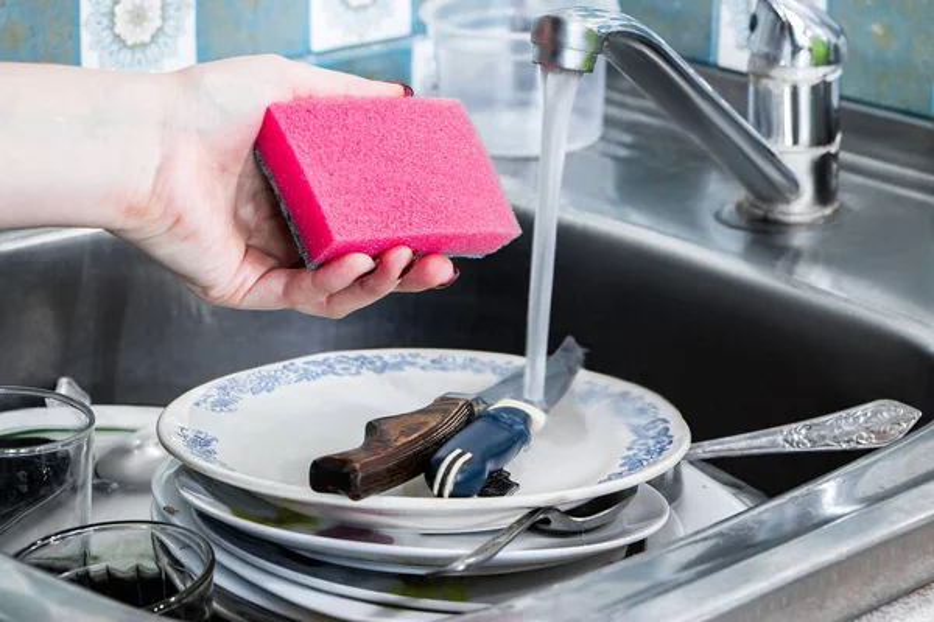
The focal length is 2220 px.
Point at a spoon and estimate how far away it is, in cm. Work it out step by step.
Location: (802, 440)
Endpoints: (649, 481), (920, 412)
Apparent size = sqrt((920 - 649)^2 + (481 - 412)^2) = 280 px
Actual size: about 11.1 cm
Distance = focal length * actual size / apparent size = 2220 * 11.1 / 280 = 88.0 cm
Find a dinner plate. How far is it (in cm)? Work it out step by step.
Location: (396, 381)
Endpoints: (158, 428), (690, 442)
Apparent size = sqrt((690 - 158)^2 + (442 - 428)^2) = 532 px
Actual size: about 21.6 cm
Distance = focal length * actual size / apparent size = 2220 * 21.6 / 532 = 90.1 cm
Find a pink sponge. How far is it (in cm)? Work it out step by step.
Location: (383, 176)
Endpoints: (256, 148), (511, 207)
Apparent size = sqrt((511 - 256)^2 + (207 - 148)^2) = 262 px
Actual size: about 10.6 cm
Distance = focal length * actual size / apparent size = 2220 * 10.6 / 262 = 89.8 cm
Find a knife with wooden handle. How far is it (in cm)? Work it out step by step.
Location: (408, 440)
Endpoints: (315, 490), (567, 353)
Apparent size = sqrt((567 - 315)^2 + (490 - 353)^2) = 287 px
Actual size: about 10.5 cm
Distance = focal length * actual size / apparent size = 2220 * 10.5 / 287 = 81.2 cm
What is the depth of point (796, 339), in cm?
100.8
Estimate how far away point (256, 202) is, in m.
0.946
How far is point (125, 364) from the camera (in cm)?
109.0
